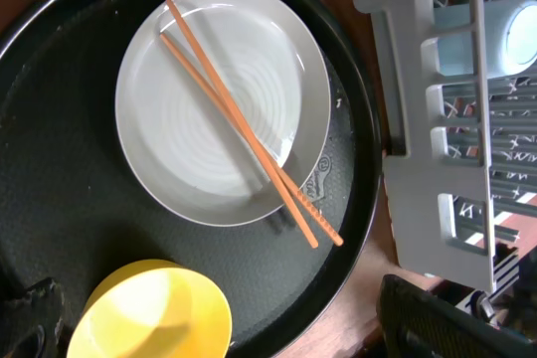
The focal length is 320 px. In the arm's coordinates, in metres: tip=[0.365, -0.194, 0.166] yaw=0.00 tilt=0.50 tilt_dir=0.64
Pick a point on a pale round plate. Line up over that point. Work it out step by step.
Pale round plate: at (195, 165)
Spot straight below the gripper: (132, 188)
Gap right in the picture: about 0.051 m
Gap up in the picture: about 0.017 m
Picture right, in the arm's axes = (cos(yaw), sin(yaw)) = (cos(0.00), sin(0.00)) = (1.000, 0.000)
Picture up, in the arm's axes = (-sin(yaw), cos(yaw)) = (0.000, 1.000)
Move = gap right * picture right + gap up * picture up = 0.051 * (1.000, 0.000) + 0.017 * (0.000, 1.000) = (0.051, 0.017) m
Target = tip + move = (0.365, -0.194) + (0.051, 0.017) = (0.416, -0.177) m
Distance to move = sqrt(0.051^2 + 0.017^2) = 0.054 m
Lined up before the move (within 0.02 m)? 0.054 >= 0.02, so no
